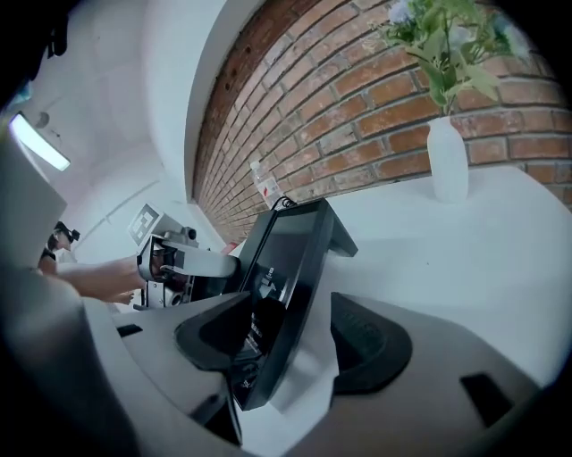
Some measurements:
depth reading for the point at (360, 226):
23.0 centimeters
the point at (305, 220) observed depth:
12.4 centimeters
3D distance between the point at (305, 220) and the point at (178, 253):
15.1 centimeters
